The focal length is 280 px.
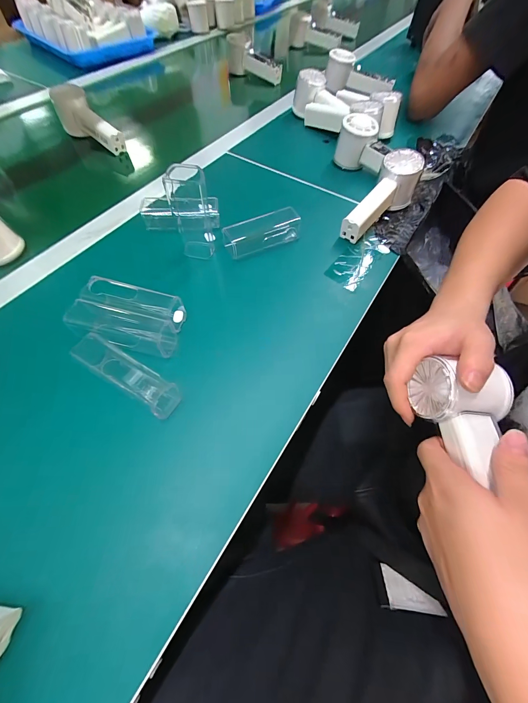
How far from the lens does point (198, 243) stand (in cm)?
37.6

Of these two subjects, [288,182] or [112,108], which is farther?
[112,108]

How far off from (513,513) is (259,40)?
5.214ft

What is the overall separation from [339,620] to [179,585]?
158 millimetres

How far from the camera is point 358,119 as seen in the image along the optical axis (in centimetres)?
44.1

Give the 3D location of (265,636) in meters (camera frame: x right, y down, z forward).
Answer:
(0.002, 0.253, 0.247)

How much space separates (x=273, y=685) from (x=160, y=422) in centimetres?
26.4

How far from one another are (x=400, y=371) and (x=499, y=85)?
2.046ft

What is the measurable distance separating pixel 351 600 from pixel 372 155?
60.3cm

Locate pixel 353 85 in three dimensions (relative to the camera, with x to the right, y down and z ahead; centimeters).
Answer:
(19.5, -57.8, 60.4)

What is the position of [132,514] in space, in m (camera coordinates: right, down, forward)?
(-0.138, 0.172, 0.292)

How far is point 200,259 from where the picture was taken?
14.44 inches

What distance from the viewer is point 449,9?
0.529m

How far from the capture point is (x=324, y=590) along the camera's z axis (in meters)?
0.288

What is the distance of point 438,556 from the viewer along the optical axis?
17.5 centimetres

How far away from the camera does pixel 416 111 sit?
1.802 feet

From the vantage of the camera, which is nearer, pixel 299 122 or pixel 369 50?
pixel 299 122

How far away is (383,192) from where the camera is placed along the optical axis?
0.384m

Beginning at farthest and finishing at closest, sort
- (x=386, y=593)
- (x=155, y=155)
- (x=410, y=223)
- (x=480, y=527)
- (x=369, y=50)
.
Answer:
1. (x=155, y=155)
2. (x=369, y=50)
3. (x=410, y=223)
4. (x=386, y=593)
5. (x=480, y=527)

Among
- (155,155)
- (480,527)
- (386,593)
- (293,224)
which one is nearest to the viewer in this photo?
(480,527)

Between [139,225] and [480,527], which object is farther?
[139,225]

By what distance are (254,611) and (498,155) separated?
2.667ft

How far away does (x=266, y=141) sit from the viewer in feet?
1.802
